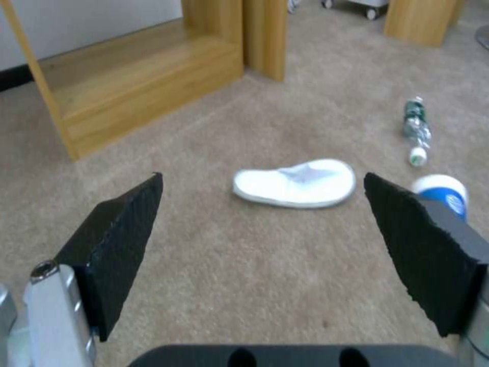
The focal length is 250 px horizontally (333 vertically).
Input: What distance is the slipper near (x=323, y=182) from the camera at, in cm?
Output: about 52.4 cm
